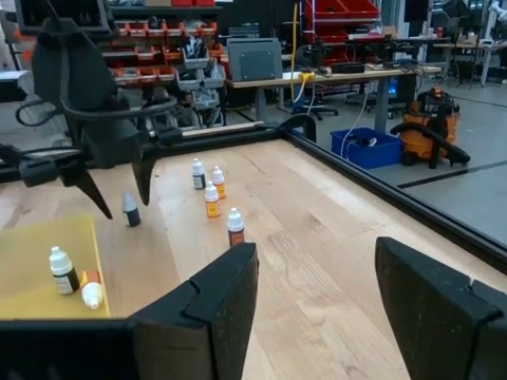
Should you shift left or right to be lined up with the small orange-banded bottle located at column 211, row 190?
Going by the photo, left.
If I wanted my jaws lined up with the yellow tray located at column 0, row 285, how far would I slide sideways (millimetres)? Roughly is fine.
I'd say 287 mm left.
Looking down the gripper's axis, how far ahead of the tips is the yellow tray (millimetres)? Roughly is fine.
180 mm or so.
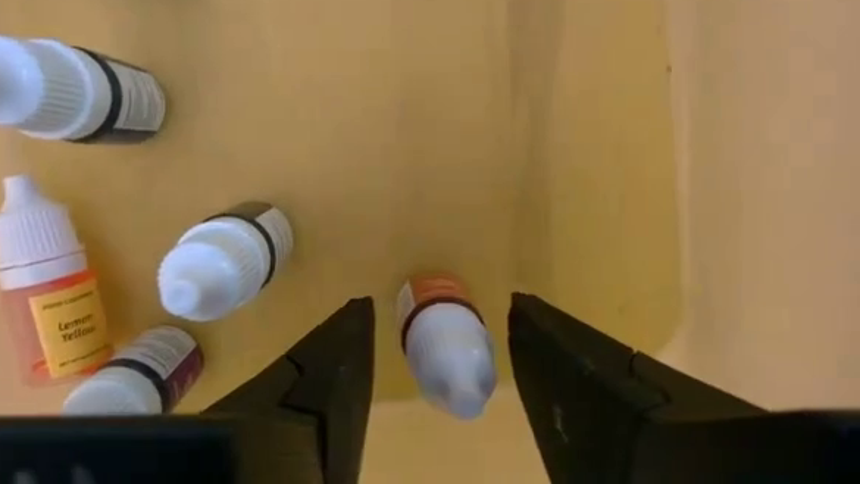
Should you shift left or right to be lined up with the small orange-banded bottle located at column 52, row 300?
Going by the photo, left.
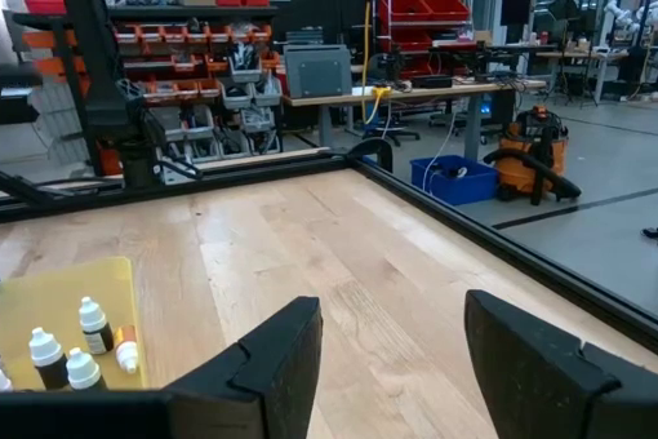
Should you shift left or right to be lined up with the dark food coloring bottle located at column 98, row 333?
Going by the photo, left.
